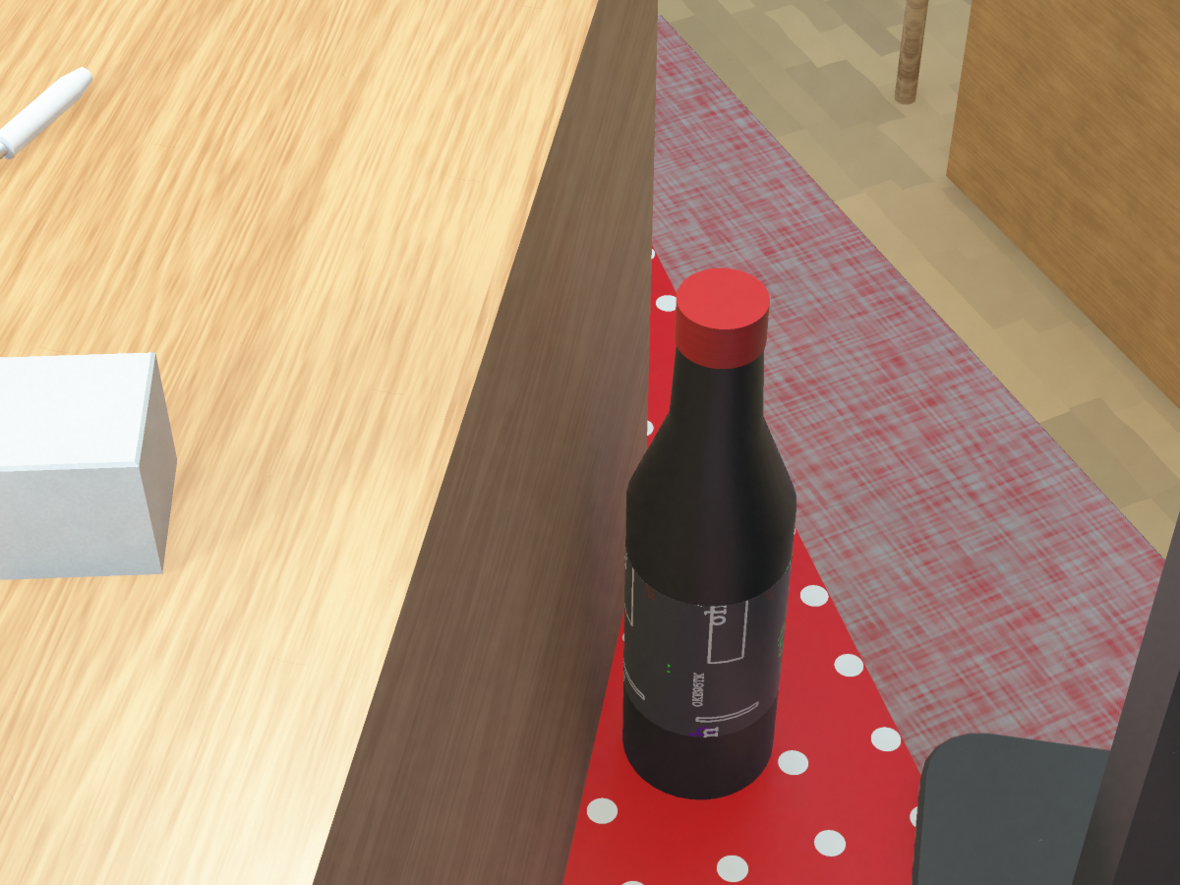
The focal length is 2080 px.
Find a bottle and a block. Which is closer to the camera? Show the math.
Bottle: pixel (708, 556), depth ≈ 71.0 cm
Block: pixel (84, 466), depth ≈ 41.4 cm
Compare the depths: 41.4 < 71.0
Closer: block
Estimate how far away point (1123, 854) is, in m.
0.633
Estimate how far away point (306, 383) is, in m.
0.480
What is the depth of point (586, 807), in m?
0.806
